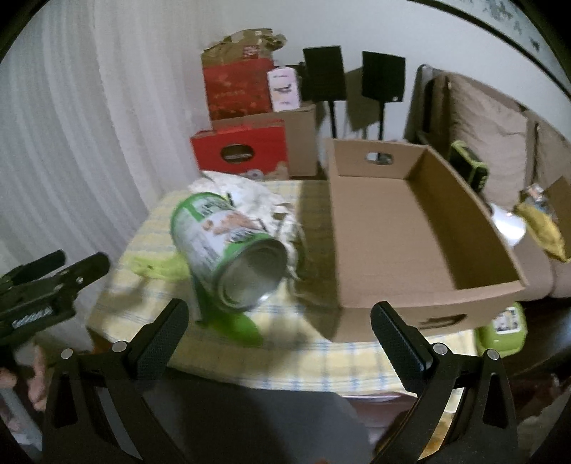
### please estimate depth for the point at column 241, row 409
167 millimetres

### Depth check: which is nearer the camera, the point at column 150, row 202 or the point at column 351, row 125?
the point at column 150, row 202

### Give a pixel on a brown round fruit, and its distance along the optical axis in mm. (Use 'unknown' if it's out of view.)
unknown

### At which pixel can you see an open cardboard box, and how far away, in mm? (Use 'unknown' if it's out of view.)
column 410, row 228, 318 millimetres

